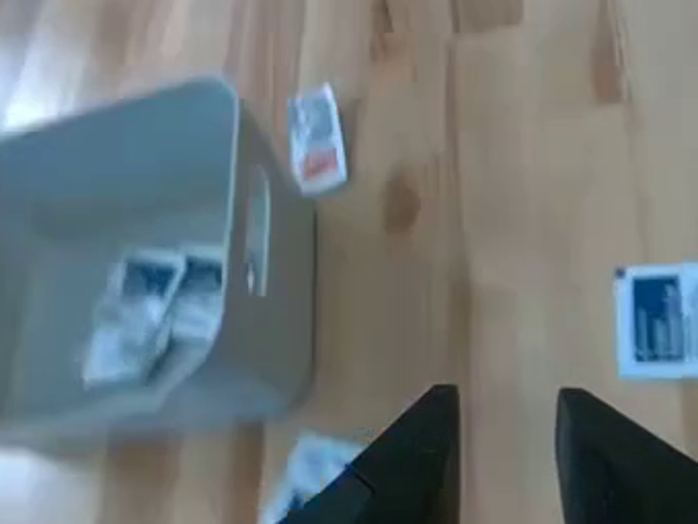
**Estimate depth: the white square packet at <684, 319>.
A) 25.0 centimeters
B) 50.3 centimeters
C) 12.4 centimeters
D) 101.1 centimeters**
A

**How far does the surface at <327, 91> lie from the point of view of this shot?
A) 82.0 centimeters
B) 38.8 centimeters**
B

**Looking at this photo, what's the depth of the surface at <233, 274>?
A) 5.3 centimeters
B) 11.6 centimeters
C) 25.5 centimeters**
C

